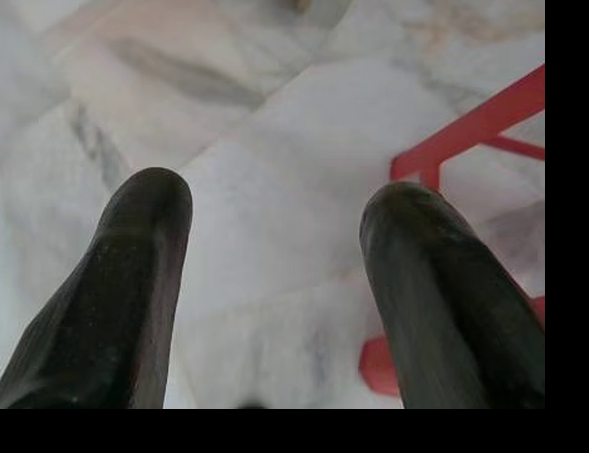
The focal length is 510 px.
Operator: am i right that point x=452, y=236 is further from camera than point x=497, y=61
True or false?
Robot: false
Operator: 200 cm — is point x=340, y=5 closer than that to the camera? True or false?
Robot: true
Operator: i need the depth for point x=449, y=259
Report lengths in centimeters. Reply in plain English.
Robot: 7.4 cm.
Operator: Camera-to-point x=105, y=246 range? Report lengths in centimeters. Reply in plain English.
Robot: Estimated at 7.1 cm.
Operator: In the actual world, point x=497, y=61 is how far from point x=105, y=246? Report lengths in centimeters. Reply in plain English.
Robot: Around 89.6 cm, point to point.
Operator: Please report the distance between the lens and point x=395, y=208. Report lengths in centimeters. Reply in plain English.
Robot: Close to 9.6 cm.
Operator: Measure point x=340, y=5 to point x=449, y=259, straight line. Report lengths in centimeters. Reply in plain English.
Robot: Looks like 84.2 cm.
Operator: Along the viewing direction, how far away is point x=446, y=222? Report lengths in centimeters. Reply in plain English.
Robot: Looks like 8.4 cm.
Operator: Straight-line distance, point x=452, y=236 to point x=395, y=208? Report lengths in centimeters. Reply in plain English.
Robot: It's about 1.8 cm.
